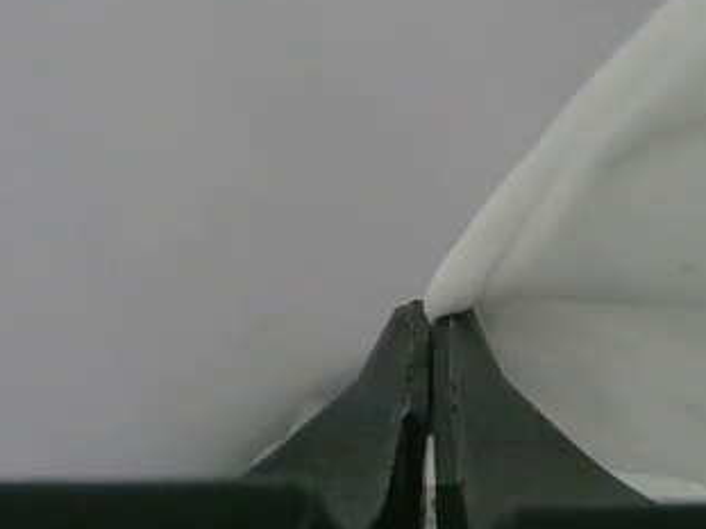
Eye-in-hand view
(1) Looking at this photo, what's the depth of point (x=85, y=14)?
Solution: That's 352 mm.
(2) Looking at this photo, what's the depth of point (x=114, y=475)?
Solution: That's 621 mm.
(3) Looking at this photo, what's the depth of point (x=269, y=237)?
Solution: That's 485 mm.
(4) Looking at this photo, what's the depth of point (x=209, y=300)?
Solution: That's 511 mm.
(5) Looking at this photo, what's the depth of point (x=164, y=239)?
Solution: That's 462 mm.
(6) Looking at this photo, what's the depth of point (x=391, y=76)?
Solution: That's 424 mm.
